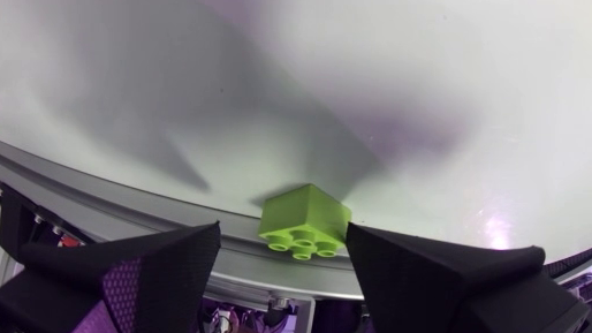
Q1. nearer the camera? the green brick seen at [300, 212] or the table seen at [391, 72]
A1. the table

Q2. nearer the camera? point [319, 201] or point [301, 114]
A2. point [301, 114]

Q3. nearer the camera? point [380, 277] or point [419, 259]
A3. point [419, 259]

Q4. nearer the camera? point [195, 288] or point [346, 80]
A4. point [346, 80]

